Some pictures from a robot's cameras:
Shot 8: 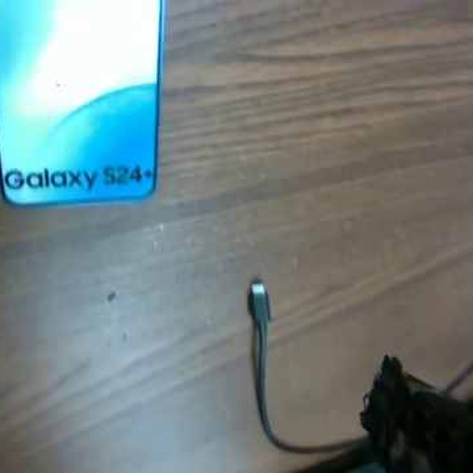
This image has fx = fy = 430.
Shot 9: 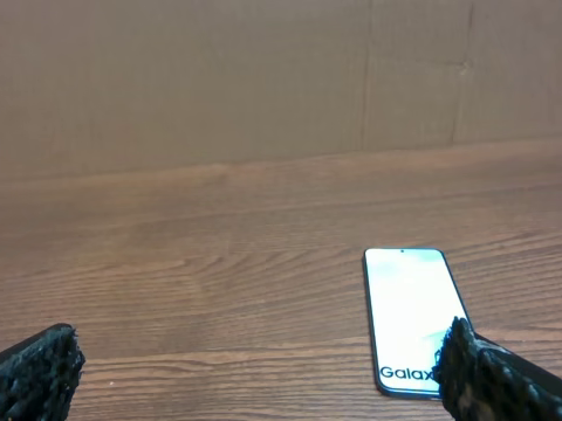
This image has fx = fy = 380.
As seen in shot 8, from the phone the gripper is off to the right.
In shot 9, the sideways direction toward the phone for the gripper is right.
